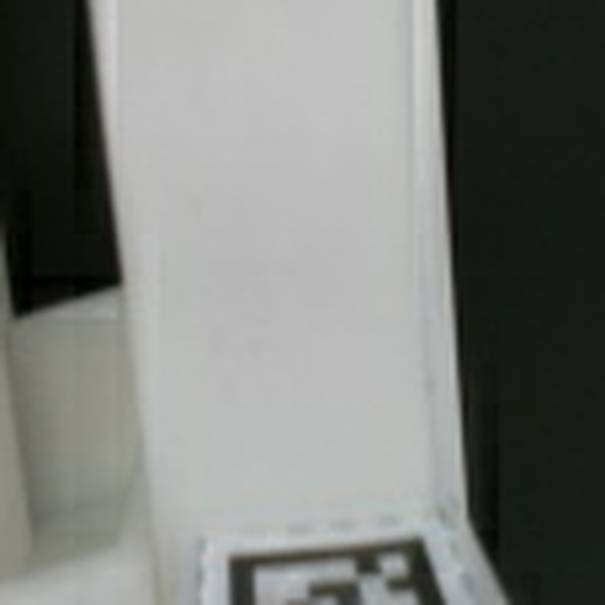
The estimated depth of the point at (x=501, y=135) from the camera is 186 millimeters.
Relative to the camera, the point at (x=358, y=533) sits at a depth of 86 millimeters.
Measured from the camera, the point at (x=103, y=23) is 80 millimeters away.
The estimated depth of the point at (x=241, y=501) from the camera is 86 millimeters.
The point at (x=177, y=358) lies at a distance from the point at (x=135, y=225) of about 8 millimeters.
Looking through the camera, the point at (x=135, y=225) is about 82 millimeters away.
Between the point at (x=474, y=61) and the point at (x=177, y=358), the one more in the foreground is the point at (x=177, y=358).
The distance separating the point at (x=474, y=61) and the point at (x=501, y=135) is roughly 11 millimeters.
